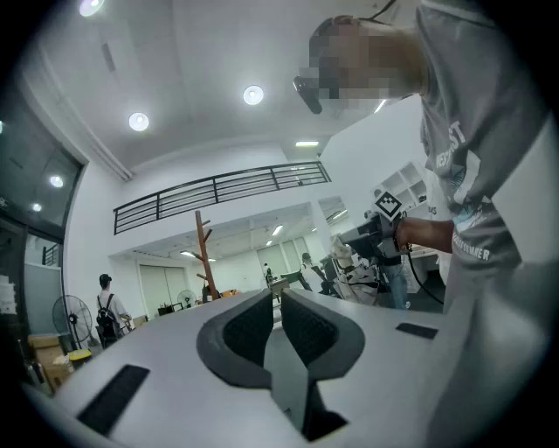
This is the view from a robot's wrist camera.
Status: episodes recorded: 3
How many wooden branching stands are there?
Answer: Just one.
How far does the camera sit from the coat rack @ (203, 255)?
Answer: 0.64 metres.
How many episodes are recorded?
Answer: 3 episodes have been recorded.
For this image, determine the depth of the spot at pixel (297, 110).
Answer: 3.03 metres.
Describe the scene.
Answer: A large white room with a high ceiling, round ceiling lights and a balcony with a dark railing. A pale tabletop fills the foreground, with dark gripper jaws at the bottom. A person in a grey T-shirt and headgear stands on the right, and someone with a backpack is in the background on the left.
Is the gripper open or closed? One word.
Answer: Open
